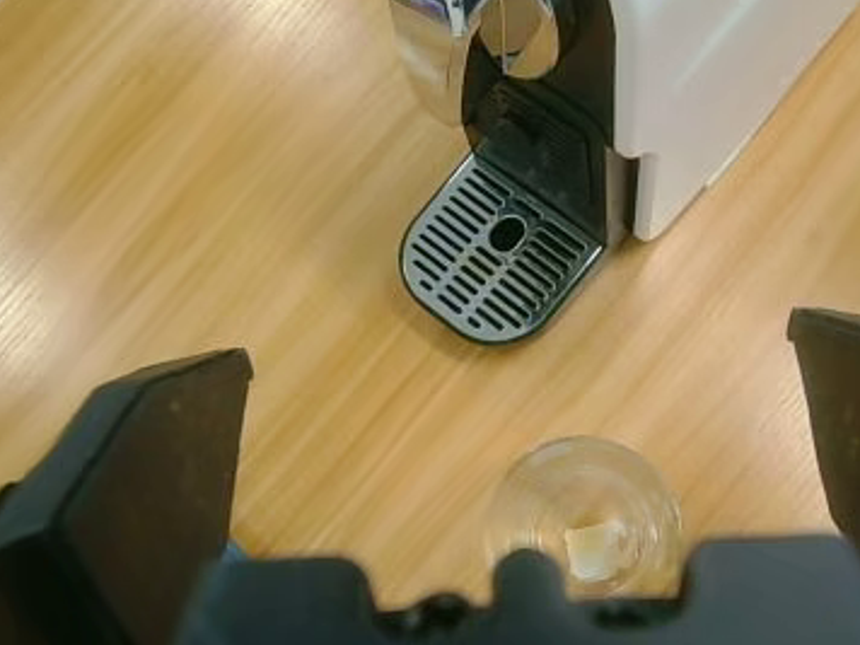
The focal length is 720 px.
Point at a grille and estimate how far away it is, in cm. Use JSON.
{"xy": [494, 259], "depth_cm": 34.3}
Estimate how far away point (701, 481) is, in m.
0.337
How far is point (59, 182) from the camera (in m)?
0.408
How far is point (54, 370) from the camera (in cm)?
38.6
